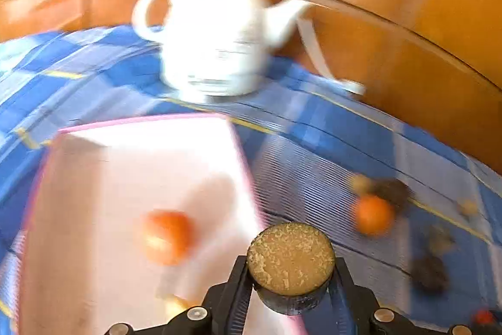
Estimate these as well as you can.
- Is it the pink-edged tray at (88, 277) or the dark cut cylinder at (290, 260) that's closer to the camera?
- That would be the dark cut cylinder.
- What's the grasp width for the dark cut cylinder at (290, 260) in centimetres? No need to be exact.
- Just about 3 centimetres.
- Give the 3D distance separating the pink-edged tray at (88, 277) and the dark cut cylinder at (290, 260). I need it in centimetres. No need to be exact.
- 16 centimetres
